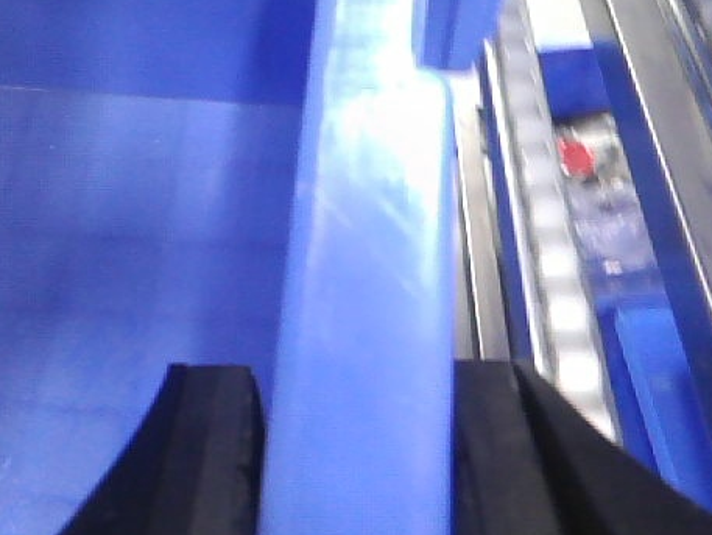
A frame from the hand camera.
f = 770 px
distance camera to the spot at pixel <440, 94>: 116 mm
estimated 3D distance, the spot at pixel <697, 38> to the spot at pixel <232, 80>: 400 mm
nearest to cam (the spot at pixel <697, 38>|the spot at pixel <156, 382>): the spot at pixel <156, 382>
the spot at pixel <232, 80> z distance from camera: 292 mm
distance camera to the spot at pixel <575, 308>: 462 mm
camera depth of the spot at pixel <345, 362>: 97 mm
